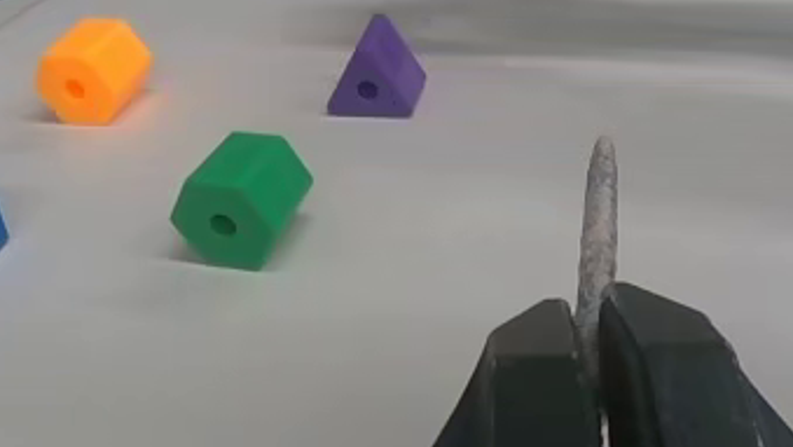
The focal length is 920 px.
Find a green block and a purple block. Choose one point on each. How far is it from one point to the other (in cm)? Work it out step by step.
Green block: pixel (237, 202), depth ≈ 24.7 cm
Purple block: pixel (382, 80), depth ≈ 32.3 cm
Offset in the image plane ≈ 5.4 cm
Depth offset = 32.3 − 24.7 = 7.6 cm
Distance = √(offset in the image plane² + depth offset²) = √(5.4² + 7.6²) = 9.3 cm
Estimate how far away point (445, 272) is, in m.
0.259
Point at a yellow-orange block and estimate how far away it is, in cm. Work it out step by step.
Location: (92, 73)
Opposite edges: (55, 110), (134, 31)
Apparent size = √((134 − 55)² + (110 − 31)²) = 112 px
Real size ≈ 4.0 cm
Distance from the camera = focal length × real size / apparent size = 920 × 4.0 / 112 = 32.9 cm
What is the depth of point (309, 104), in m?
0.343
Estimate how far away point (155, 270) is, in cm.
26.2
